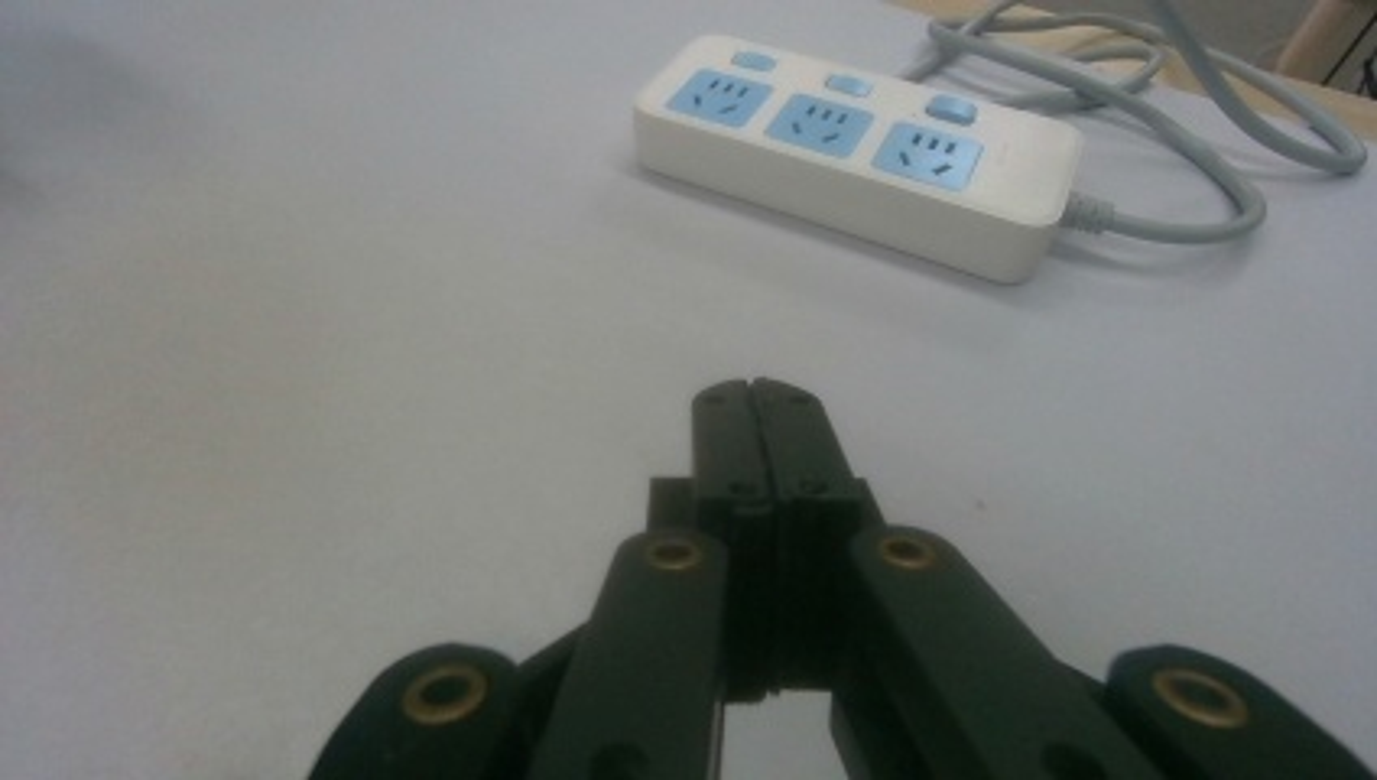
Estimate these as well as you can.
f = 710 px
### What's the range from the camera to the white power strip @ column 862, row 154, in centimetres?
The depth is 26 centimetres.

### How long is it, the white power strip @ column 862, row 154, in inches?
That's around 6 inches.

